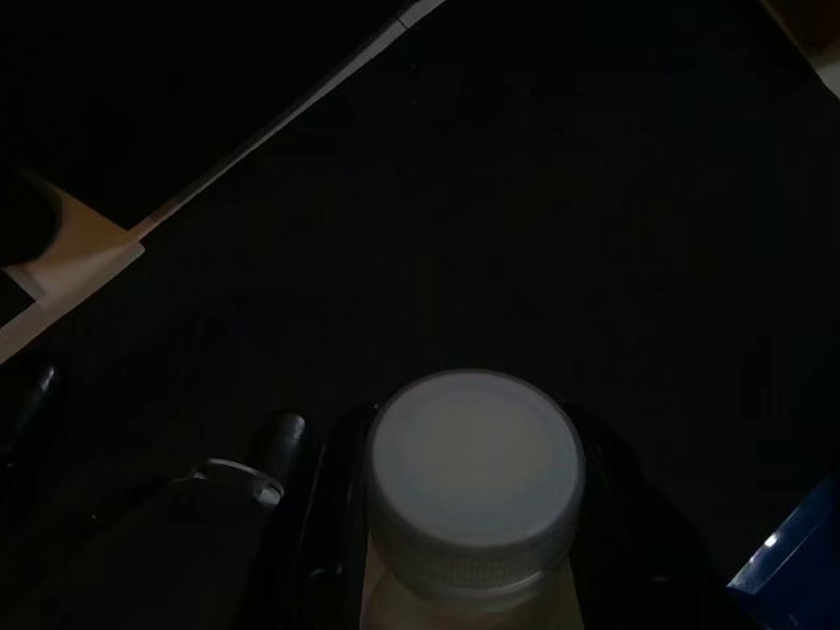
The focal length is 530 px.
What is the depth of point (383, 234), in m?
0.602
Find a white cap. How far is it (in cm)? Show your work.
Position in the image: (477, 456)
Opposite edges: (476, 372), (476, 596)
Apparent size = 596 − 372 = 224 px
Real size ≈ 3.4 cm
Distance from the camera = focal length × real size ÷ apparent size = 530 × 3.4 ÷ 224 = 8.0 cm
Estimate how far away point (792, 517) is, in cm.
56.5
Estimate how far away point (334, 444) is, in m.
0.089
